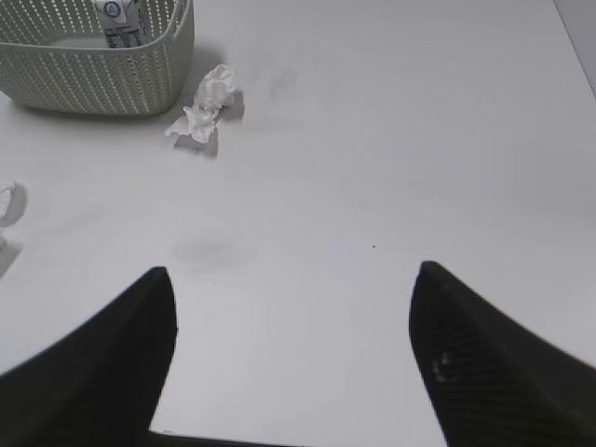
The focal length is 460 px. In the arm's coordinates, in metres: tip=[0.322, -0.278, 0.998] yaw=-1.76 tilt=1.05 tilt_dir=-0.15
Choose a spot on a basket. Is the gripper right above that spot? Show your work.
Basket: at (103, 70)
Spot straight below the gripper: (311, 439)
Offset right in the image ≈ -0.170 m
Offset up in the image ≈ 0.283 m
Image right, in the arm's axes = (cos(yaw), sin(yaw)) = (cos(-1.76), sin(-1.76)) = (-0.188, -0.982)
Image up, in the arm's axes = (-sin(yaw), cos(yaw)) = (0.982, -0.188)
Move = offset right × image right + offset up × image up = -0.170 × (-0.188, -0.982) + 0.283 × (0.982, -0.188) = (0.310, 0.114) m
Target = tip + move = (0.322, -0.278) + (0.310, 0.114) = (0.632, -0.164) m
Distance to move = √(0.310² + 0.114²) = 0.330 m
Lined up (within 0.02 m)? 0.330 ≥ 0.02, so no
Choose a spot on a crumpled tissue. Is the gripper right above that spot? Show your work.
Crumpled tissue: at (206, 112)
Spot straight below the gripper: (311, 439)
Offset right in the image ≈ -0.094 m
Offset up in the image ≈ 0.291 m
Image right, in the arm's axes = (cos(yaw), sin(yaw)) = (cos(-1.76), sin(-1.76)) = (-0.188, -0.982)
Image up, in the arm's axes = (-sin(yaw), cos(yaw)) = (0.982, -0.188)
Move = offset right × image right + offset up × image up = -0.094 × (-0.188, -0.982) + 0.291 × (0.982, -0.188) = (0.303, 0.038) m
Target = tip + move = (0.322, -0.278) + (0.303, 0.038) = (0.625, -0.240) m
Distance to move = √(0.303² + 0.038²) = 0.305 m
Lined up (within 0.02 m)? 0.305 ≥ 0.02, so no
